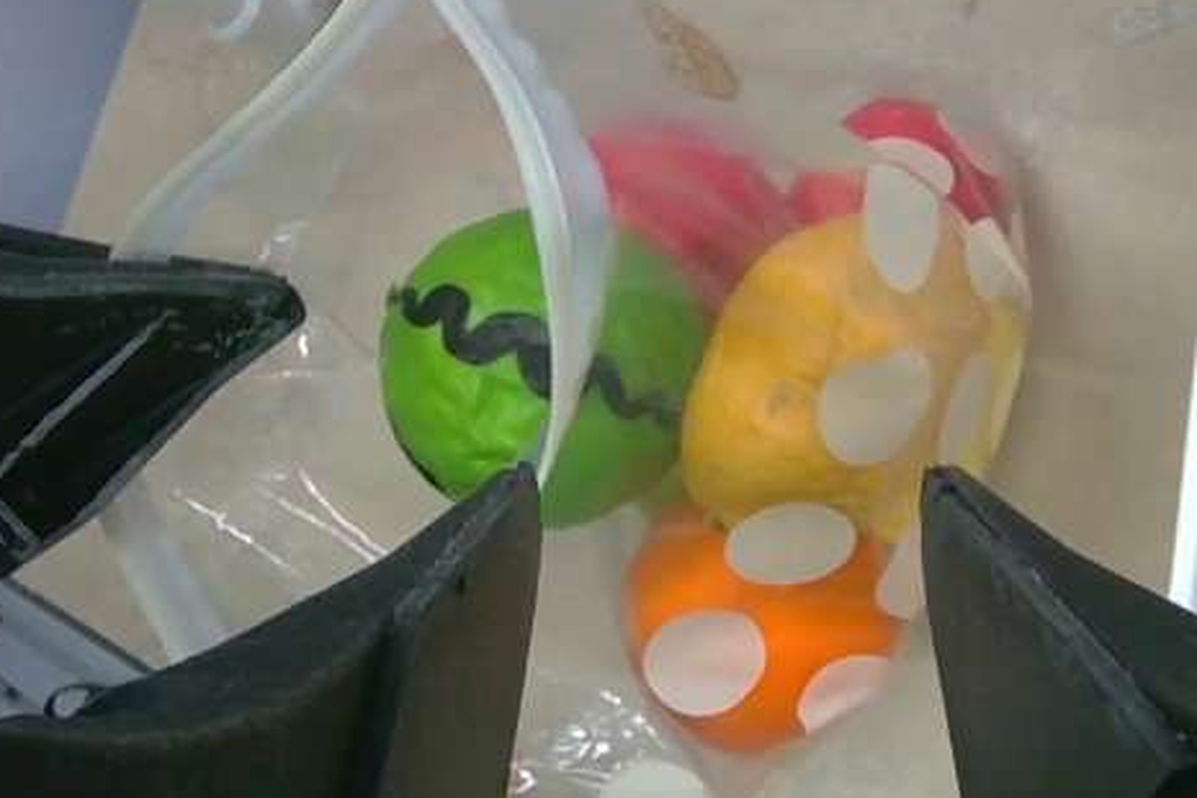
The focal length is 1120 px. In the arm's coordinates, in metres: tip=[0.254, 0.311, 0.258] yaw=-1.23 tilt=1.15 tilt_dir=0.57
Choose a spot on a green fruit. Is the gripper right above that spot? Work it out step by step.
Green fruit: at (469, 310)
Where the gripper would land: (1070, 584)
Offset right in the image ≈ -0.097 m
Offset up in the image ≈ 0.056 m
Image right, in the arm's axes = (cos(yaw), sin(yaw)) = (cos(-1.23), sin(-1.23)) = (0.334, -0.942)
Image up, in the arm's axes = (-sin(yaw), cos(yaw)) = (0.942, 0.334)
Move = offset right · image right + offset up · image up = -0.097 · (0.334, -0.942) + 0.056 · (0.942, 0.334) = (0.020, 0.110) m
Goal = tip + move = (0.254, 0.311) + (0.020, 0.110) = (0.274, 0.421) m
Distance to move = √(0.020² + 0.110²) = 0.112 m
Lined up (within 0.02 m)? 0.112 ≥ 0.02, so no
